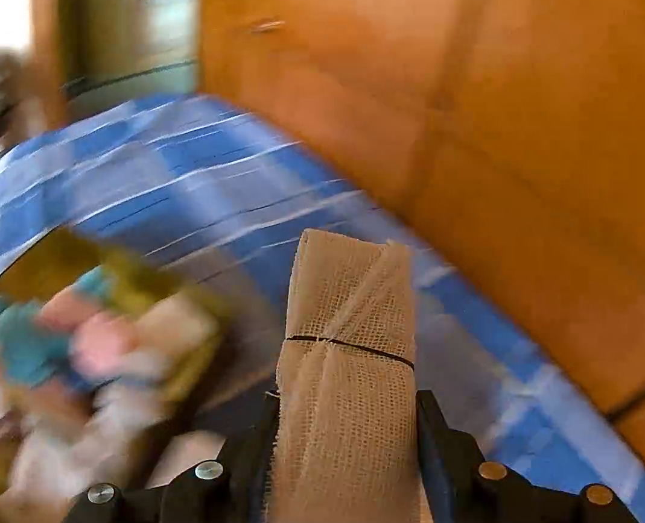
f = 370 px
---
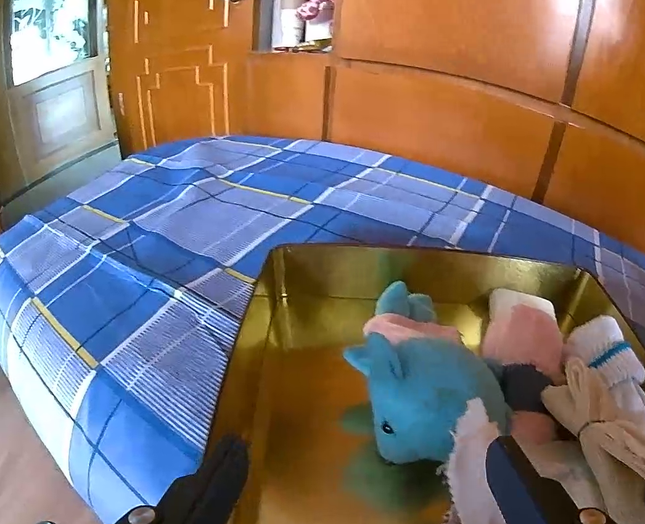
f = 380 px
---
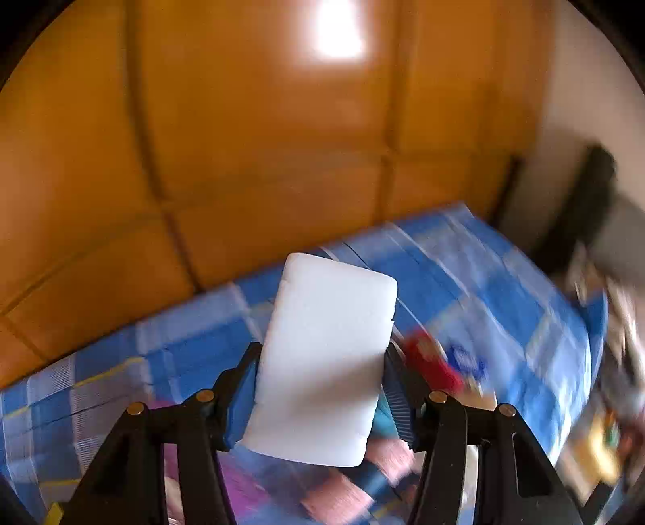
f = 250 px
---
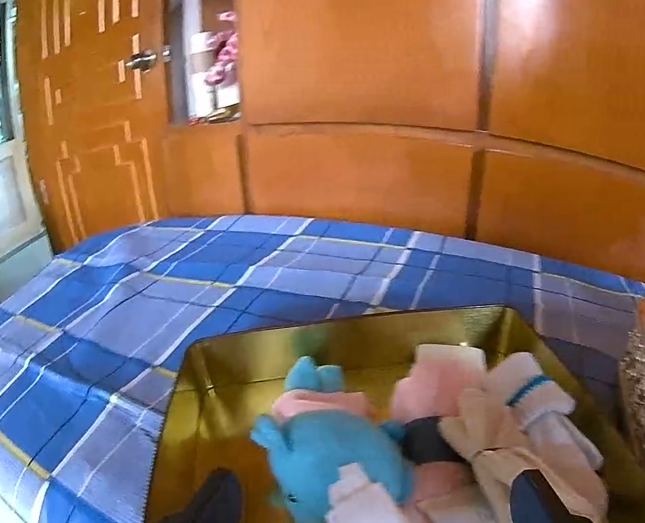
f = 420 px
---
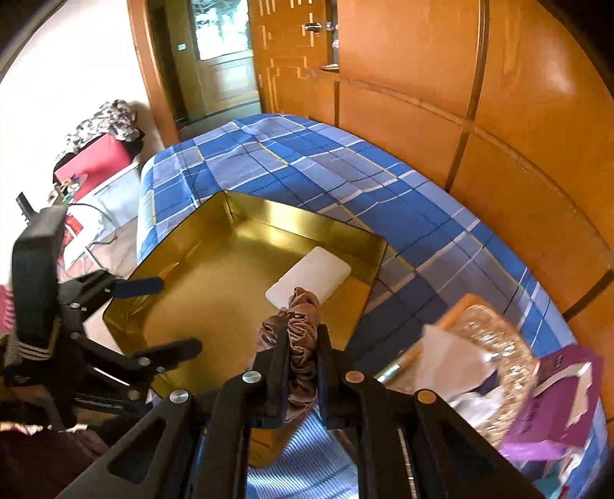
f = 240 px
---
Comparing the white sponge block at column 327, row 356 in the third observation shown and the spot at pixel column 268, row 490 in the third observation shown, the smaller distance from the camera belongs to the white sponge block at column 327, row 356 in the third observation shown.
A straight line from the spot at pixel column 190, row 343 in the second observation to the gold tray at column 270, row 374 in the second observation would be 0.070 m long.
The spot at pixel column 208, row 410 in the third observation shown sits 0.068 m from the camera.
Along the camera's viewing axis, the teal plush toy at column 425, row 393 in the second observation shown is 0.151 m out.
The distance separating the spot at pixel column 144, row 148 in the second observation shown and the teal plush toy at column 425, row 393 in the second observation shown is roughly 1.828 m.
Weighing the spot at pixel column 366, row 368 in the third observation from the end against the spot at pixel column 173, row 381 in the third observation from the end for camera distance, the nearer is the spot at pixel column 366, row 368 in the third observation from the end.
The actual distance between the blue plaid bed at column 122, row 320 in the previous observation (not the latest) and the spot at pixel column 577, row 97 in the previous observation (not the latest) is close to 0.636 m.
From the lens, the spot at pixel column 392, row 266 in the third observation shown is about 0.428 m away.
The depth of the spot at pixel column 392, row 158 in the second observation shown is 0.604 m.
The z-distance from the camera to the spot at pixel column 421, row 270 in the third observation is 0.426 m.
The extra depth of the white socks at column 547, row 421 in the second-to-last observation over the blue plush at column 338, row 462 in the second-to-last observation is 0.030 m.
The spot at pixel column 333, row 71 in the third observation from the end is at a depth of 0.248 m.
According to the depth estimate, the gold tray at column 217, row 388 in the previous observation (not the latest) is 0.332 m from the camera.
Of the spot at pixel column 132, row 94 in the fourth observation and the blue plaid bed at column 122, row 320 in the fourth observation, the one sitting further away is the spot at pixel column 132, row 94 in the fourth observation.
